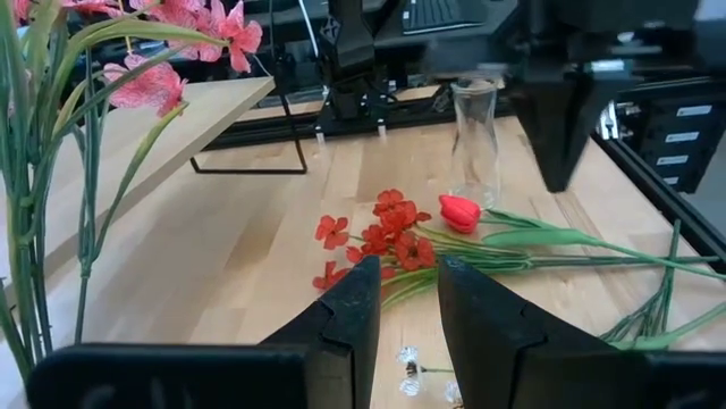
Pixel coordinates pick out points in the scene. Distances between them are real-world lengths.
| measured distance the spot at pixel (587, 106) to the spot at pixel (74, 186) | 390 millimetres |
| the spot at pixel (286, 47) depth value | 906 millimetres |
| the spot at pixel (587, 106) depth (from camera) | 222 millimetres |
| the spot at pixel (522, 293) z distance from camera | 330 millimetres |
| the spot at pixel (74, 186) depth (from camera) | 303 millimetres |
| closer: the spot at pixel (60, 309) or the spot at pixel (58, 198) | the spot at pixel (58, 198) |
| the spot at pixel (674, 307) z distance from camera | 297 millimetres |
